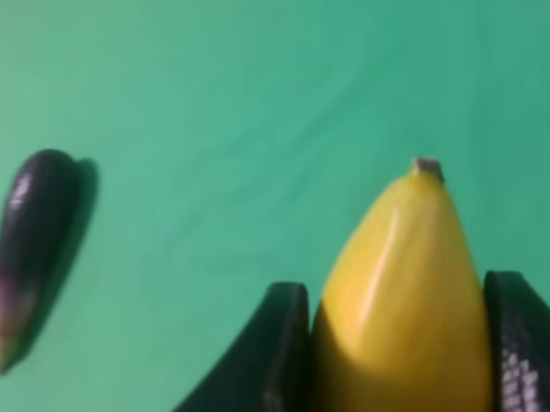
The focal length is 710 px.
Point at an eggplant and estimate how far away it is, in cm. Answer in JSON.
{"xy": [43, 198], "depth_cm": 50.2}
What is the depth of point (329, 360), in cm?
10.4
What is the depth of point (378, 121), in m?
0.391
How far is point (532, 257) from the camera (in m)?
0.321
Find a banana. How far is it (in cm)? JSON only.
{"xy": [399, 331], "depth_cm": 9.8}
